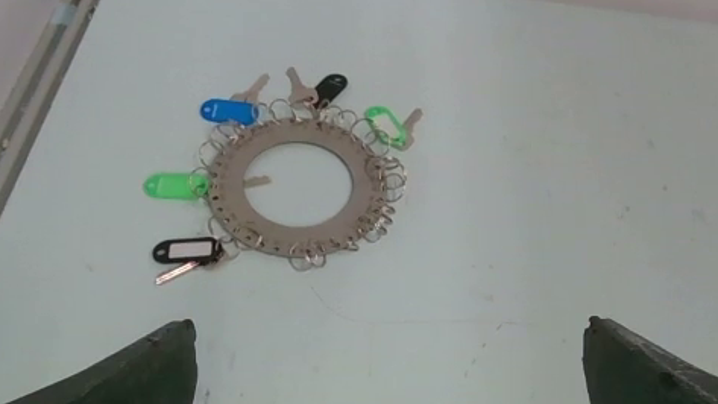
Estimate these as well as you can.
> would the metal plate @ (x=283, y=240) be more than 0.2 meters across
nope
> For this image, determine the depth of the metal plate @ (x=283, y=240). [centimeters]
49
